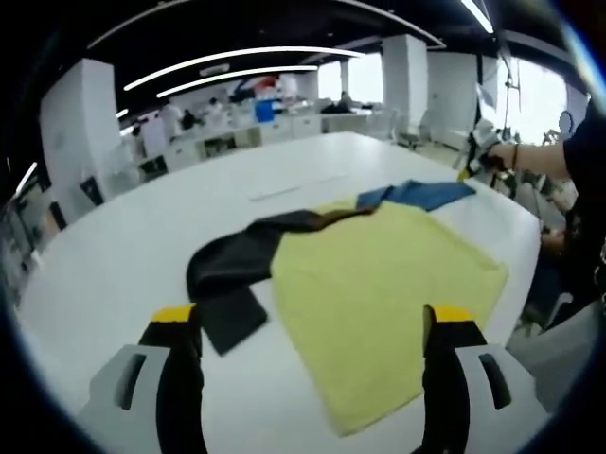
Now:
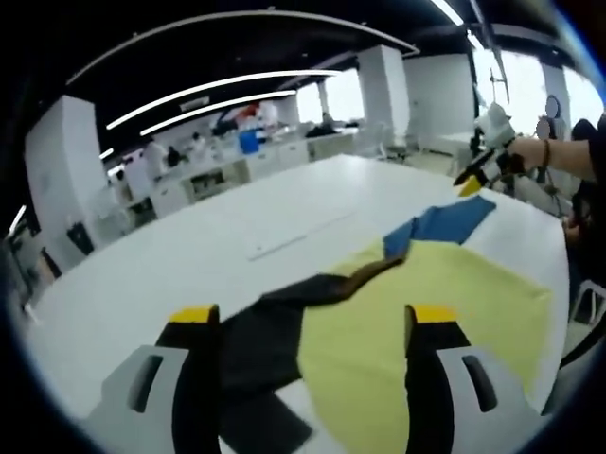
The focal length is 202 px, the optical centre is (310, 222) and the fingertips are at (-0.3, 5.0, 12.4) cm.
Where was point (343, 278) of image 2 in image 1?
[318, 215]
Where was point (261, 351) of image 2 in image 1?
[246, 257]
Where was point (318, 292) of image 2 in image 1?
[298, 221]
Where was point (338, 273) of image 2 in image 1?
[316, 211]
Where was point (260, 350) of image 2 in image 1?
[246, 256]
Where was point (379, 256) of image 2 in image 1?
[351, 206]
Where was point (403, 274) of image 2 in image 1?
[369, 222]
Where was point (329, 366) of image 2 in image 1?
[293, 272]
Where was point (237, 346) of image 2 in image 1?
[228, 253]
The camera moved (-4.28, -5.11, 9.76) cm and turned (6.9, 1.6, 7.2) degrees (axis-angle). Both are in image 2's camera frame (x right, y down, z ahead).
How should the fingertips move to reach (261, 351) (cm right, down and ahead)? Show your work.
Match in image 1: (246, 257)
Lens distortion: too large to triangulate
Depth by eye ≈ 20.8 cm
Right of the camera ≈ -6.0 cm
Down from the camera ≈ 16.0 cm
Offset = (right, down, depth) − fingertips = (-6.0, 16.0, 20.8) − (-0.3, 5.0, 12.4) = (-5.7, 11.0, 8.4) cm
Would closing now pinch that exact spot? no
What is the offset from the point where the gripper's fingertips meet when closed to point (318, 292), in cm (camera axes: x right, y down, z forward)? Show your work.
Match in image 1: (298, 221)
Lens distortion: small
With the camera's turn undone = (298, 221) rotated by (-6.9, -1.6, -7.2) degrees = (294, 247)
Disparity in y = 247 − 292 = -45 px
Pixels from centre = 247 − 222 = 25 px
Depth = (focal length × move down − pixels from centre × move ahead) / disparity = (202 × (-5.11) − 25 × 9.76) / (-45) = (-1032.22 − 244) / (-45) = -1276.22 / (-45) = 28.4 cm
Right of the camera ≈ 1.2 cm
Down from the camera ≈ 10.4 cm
Offset = (right, down, depth) − fingertips = (1.2, 10.4, 28.4) − (-0.3, 5.0, 12.4) = (1.5, 5.4, 16.0) cm
Would closing now pinch that exact spot? no
